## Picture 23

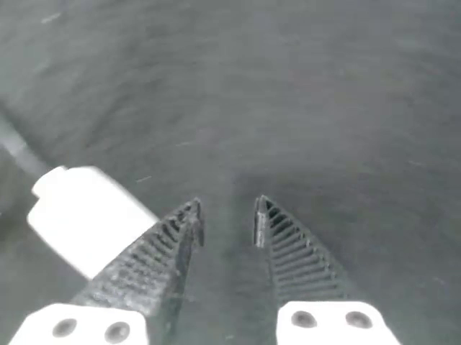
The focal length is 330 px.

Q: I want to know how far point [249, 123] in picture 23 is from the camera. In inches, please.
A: 5.5 inches
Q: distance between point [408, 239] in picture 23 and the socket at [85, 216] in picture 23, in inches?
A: 5.2 inches
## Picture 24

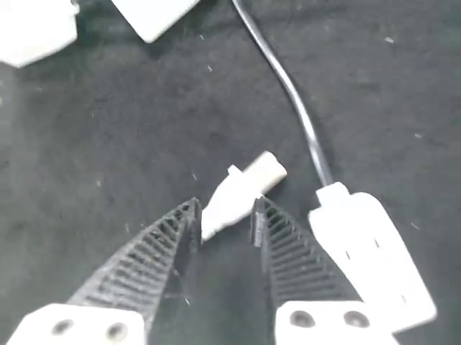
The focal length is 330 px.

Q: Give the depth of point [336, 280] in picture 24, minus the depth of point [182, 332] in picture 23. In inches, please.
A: -2.2 inches
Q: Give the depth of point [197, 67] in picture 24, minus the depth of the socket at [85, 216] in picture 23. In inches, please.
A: 1.3 inches
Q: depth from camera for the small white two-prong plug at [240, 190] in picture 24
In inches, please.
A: 6.0 inches
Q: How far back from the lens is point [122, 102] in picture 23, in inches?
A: 5.8 inches
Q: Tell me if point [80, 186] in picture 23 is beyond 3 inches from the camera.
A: Yes
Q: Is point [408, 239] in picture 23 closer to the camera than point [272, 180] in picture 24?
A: Yes
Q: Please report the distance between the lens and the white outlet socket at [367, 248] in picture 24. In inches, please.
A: 5.3 inches
